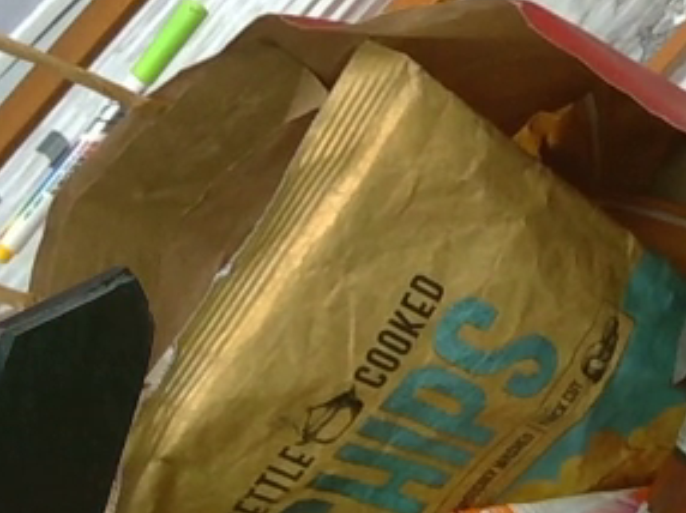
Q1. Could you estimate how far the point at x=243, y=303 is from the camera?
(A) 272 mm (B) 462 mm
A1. A

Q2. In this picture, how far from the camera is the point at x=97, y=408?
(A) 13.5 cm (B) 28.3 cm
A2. A

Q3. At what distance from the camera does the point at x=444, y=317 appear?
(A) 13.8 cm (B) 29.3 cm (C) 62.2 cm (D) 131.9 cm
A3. B

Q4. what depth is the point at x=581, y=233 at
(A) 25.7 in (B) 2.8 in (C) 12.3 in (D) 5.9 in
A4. C

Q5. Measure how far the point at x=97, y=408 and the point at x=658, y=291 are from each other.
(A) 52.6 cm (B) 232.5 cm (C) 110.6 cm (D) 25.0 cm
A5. D

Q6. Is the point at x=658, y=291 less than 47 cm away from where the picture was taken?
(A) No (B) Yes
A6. B

